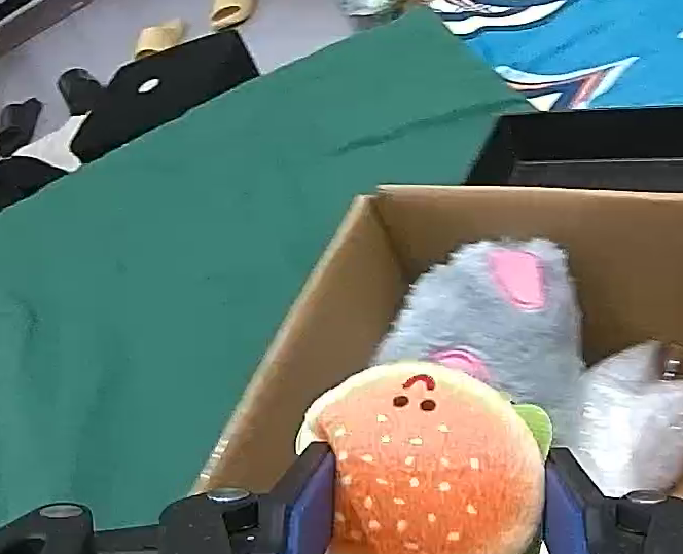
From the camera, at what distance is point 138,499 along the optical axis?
378 mm

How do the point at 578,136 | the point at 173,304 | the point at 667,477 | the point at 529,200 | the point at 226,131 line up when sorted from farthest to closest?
the point at 226,131 → the point at 173,304 → the point at 578,136 → the point at 529,200 → the point at 667,477

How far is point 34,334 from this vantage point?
1.719 ft

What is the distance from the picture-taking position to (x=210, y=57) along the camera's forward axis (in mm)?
1275

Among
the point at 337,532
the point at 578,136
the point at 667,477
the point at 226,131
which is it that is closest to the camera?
the point at 337,532

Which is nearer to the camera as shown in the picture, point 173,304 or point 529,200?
point 529,200

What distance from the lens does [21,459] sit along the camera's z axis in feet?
1.439

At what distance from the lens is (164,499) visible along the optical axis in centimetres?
37.2

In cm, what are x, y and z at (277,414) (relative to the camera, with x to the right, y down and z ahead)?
(-2.1, 4.4, 24.6)

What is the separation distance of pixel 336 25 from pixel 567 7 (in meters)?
1.212

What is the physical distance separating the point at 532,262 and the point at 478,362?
42 mm

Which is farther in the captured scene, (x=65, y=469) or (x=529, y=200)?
(x=65, y=469)

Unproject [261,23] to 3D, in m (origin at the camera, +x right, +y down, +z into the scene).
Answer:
(-0.210, -0.634, 1.851)

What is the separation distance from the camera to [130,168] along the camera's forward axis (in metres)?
0.620

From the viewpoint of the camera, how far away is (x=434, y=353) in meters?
0.237

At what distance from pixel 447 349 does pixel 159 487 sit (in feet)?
0.686

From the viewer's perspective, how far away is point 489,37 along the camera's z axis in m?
0.541

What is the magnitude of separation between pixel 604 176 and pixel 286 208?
0.205 meters

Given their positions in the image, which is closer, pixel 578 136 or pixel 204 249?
pixel 578 136

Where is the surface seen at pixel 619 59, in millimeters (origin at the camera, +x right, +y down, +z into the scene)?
(179, -144, 463)

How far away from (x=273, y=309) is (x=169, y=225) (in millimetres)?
147

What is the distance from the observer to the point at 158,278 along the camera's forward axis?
19.80 inches

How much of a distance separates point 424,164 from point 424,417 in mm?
352
